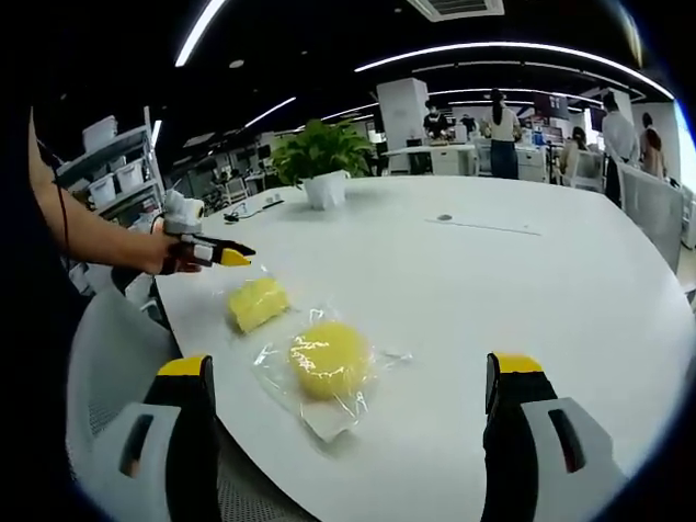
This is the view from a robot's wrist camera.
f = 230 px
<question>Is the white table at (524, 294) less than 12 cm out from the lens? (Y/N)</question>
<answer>N</answer>
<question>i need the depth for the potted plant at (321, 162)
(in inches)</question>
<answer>28.2 in</answer>
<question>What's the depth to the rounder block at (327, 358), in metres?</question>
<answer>0.202 m</answer>
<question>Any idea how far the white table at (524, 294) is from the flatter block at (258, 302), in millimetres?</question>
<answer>380 mm</answer>
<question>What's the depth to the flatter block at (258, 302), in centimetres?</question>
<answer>31.3 cm</answer>
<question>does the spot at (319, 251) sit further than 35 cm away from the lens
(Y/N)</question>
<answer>Y</answer>
